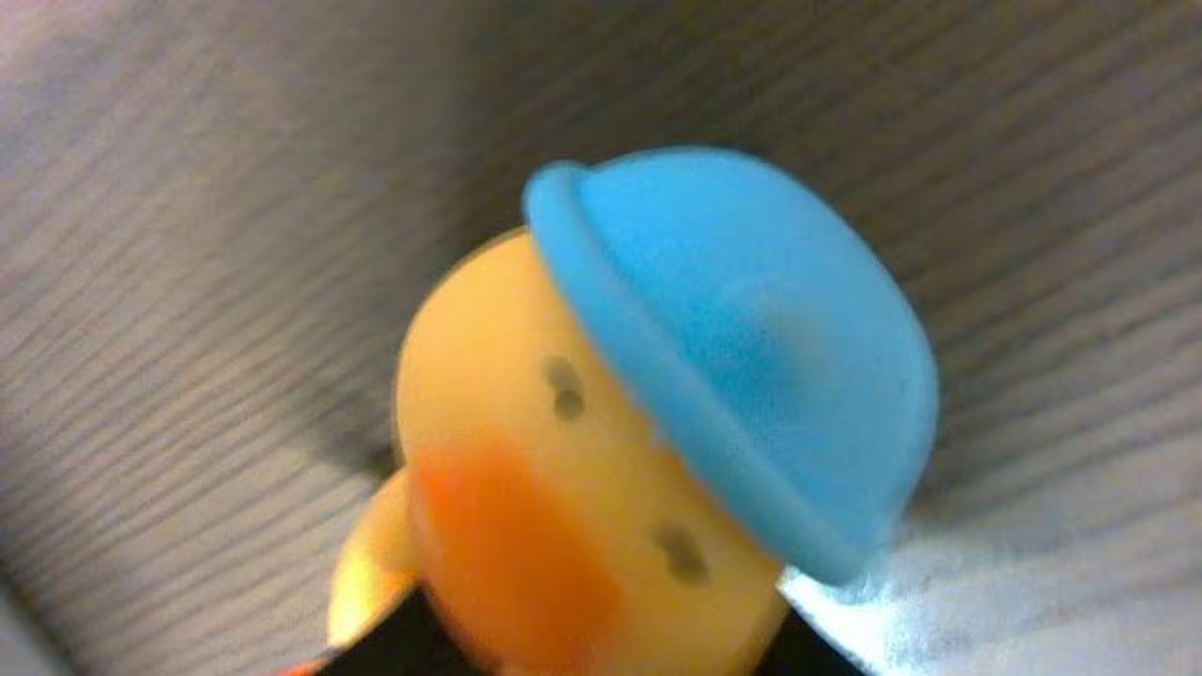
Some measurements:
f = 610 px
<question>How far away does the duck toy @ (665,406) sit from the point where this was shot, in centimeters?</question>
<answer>7.1 cm</answer>
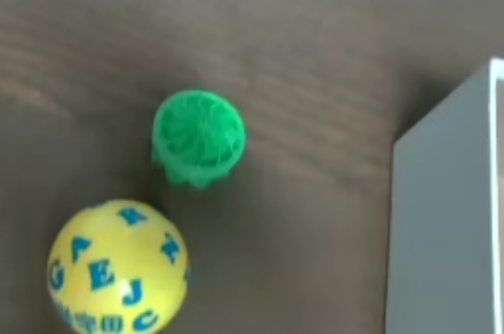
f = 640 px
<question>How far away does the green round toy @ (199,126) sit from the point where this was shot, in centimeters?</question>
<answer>35.0 cm</answer>
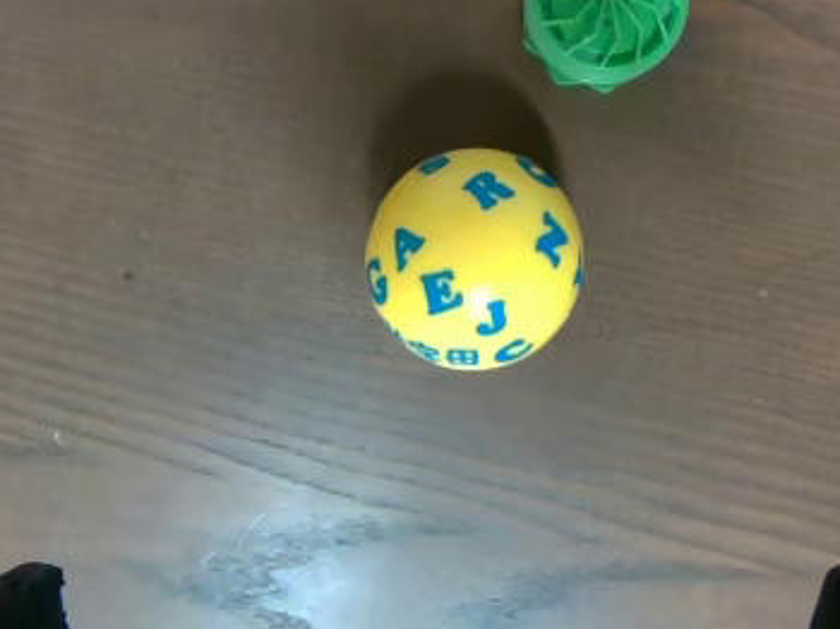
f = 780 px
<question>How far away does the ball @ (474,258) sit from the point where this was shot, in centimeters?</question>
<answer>20.8 cm</answer>
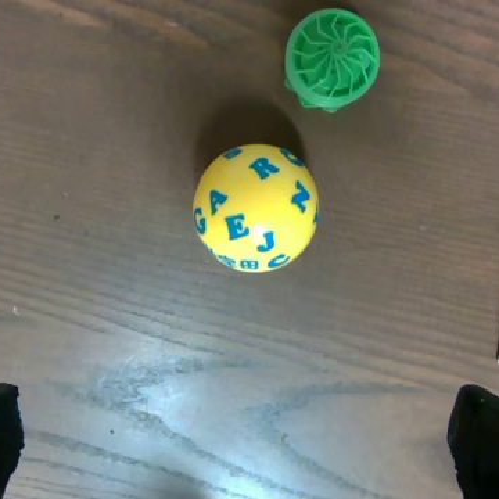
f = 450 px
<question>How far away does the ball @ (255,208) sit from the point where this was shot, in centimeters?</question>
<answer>20.8 cm</answer>
